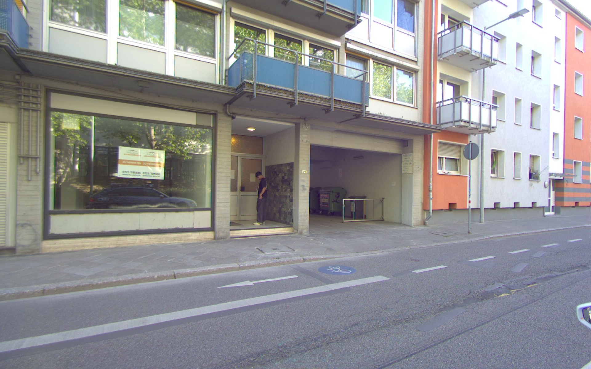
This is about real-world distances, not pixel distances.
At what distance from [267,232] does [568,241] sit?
9.22 metres

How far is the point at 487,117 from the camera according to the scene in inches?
493

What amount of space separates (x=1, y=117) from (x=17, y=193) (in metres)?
1.49

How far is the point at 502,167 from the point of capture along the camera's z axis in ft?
50.2

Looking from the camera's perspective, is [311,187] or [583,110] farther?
[583,110]

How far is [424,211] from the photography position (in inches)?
494

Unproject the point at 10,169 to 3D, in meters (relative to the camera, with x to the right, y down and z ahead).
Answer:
(-5.82, -0.34, 6.13)

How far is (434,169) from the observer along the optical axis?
1255 centimetres

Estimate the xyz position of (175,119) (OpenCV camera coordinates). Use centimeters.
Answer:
(-311, -165, 773)

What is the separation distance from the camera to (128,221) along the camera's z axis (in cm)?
722

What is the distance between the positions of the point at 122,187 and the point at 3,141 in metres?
14.1

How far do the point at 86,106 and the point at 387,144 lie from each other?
9.98 m

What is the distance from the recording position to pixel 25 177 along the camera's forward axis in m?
6.16

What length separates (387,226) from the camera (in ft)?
36.7

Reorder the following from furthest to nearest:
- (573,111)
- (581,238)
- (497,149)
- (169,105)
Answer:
(573,111) → (497,149) → (581,238) → (169,105)

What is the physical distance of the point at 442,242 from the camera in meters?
8.93

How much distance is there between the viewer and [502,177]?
15289 millimetres

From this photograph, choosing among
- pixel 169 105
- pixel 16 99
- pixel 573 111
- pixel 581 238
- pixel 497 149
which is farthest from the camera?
pixel 573 111

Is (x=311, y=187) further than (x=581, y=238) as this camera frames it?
Yes

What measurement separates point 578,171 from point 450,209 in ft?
45.3

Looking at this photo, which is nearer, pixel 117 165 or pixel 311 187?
pixel 117 165

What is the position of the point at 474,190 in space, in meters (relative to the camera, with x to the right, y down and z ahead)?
(8.20, 0.19, 14.03)

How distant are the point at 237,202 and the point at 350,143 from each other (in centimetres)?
462
